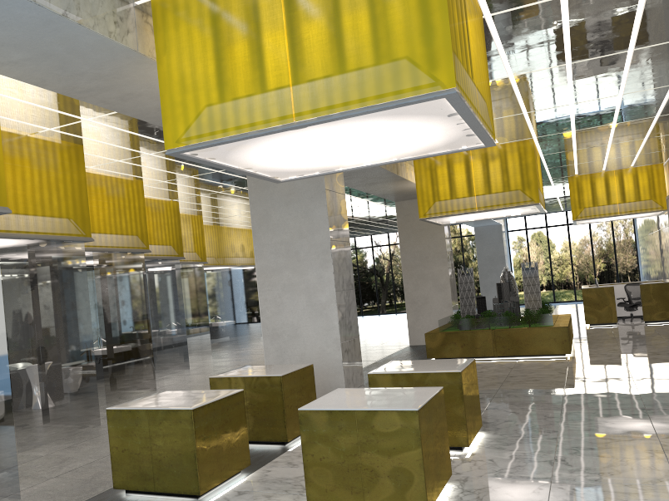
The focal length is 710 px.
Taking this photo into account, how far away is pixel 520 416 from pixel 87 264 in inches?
601

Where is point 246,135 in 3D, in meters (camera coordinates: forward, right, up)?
(7.56, -0.92, 1.21)

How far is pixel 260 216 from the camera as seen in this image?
1468 centimetres

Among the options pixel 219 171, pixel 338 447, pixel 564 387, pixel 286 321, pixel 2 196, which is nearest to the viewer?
pixel 338 447

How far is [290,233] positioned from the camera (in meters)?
14.5

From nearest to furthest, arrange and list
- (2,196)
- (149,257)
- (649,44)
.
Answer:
1. (2,196)
2. (649,44)
3. (149,257)

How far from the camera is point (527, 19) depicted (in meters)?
10.9

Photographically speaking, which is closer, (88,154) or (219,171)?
(88,154)

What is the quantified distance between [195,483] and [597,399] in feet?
28.4

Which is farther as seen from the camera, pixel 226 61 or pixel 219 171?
pixel 219 171

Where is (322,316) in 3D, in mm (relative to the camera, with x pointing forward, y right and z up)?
(14274, -258, -1306)

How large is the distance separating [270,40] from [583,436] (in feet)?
24.3

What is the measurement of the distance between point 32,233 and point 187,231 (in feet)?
51.9

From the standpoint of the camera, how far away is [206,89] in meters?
7.71

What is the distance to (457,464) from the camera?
9.91 m

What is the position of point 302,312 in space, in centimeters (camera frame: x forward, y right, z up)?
(1439, -65, -124)

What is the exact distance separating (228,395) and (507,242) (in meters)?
44.3

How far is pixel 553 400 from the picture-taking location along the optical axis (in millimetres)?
14488

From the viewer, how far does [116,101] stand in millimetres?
9753

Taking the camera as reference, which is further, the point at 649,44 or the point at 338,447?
the point at 649,44

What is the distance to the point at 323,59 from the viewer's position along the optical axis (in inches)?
289

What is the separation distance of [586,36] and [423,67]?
241 inches

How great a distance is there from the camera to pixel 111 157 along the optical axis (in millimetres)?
15824
